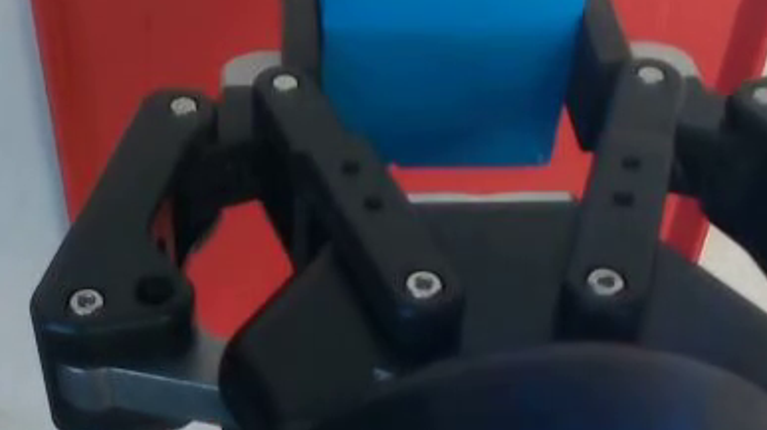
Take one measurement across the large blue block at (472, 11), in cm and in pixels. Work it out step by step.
True size ≈ 4.3 cm
Edge pixels: (320, 11), (583, 11)
Size in the image = 583 − 320 = 263 px
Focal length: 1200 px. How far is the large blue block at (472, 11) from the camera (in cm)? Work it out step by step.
Distance from the camera = focal length × true size / size in the image = 1200 × 4.3 / 263 = 19.6 cm
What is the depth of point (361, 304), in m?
0.143
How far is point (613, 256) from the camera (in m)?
0.138
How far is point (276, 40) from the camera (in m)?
0.447
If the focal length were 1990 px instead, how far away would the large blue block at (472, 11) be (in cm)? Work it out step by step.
Distance from the camera = focal length × true size / size in the image = 1990 × 4.3 / 263 = 32.5 cm
